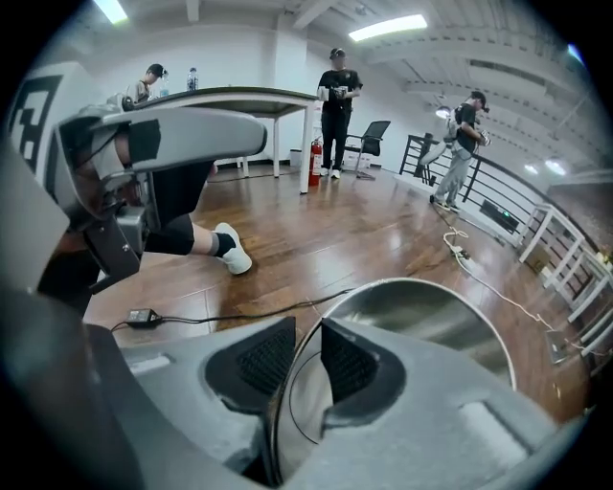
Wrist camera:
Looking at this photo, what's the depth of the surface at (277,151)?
1493 mm.
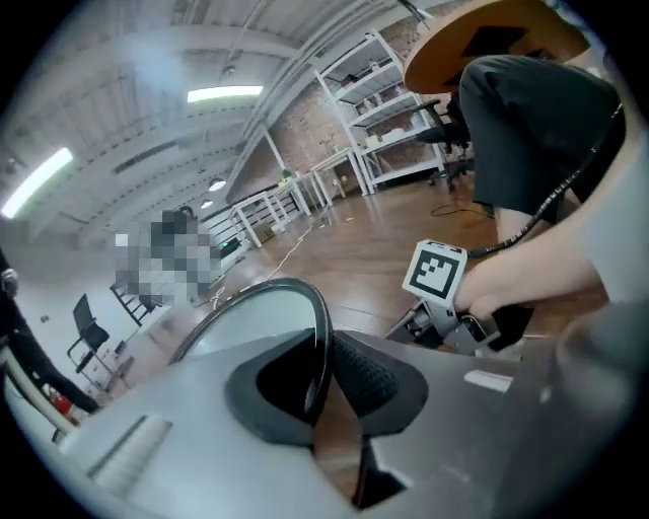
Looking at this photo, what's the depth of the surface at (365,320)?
428 mm.
